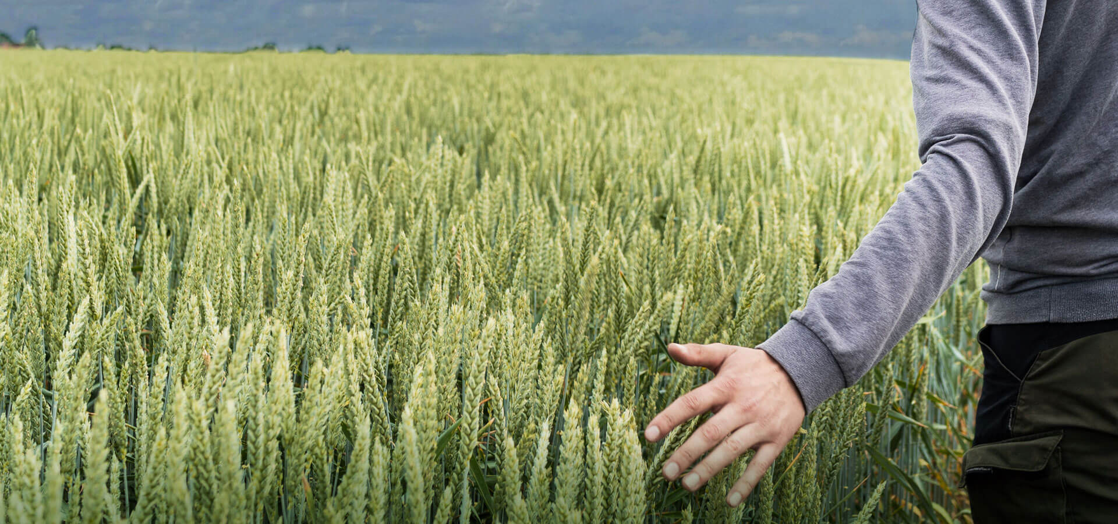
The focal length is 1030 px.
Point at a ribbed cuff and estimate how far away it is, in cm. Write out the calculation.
Pixel: (805, 362)
Edge pixels: (781, 328), (830, 397)
Size in the image = sqrt((830 - 781)^2 + (397 - 328)^2) = 85 px
Real size ≈ 9.3 cm
Distance = focal length * real size / size in the image = 1030 * 9.3 / 85 = 112.7 cm
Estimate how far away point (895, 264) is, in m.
1.135
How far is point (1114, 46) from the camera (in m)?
1.360
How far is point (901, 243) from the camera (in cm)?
114.0
